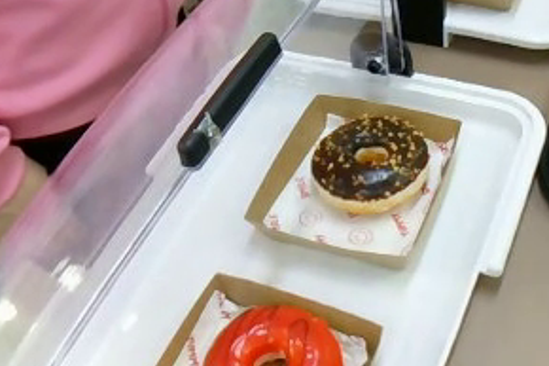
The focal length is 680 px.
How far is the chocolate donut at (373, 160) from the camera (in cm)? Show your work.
Actual span ≈ 9.3 cm
Edges: (311, 164), (428, 164)
Apparent span = 428 - 311 = 117 px
Depth = focal length * actual span / apparent span = 680 * 9.3 / 117 = 54.1 cm
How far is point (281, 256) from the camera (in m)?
0.520
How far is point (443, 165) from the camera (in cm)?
55.0
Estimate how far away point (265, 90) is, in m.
0.640
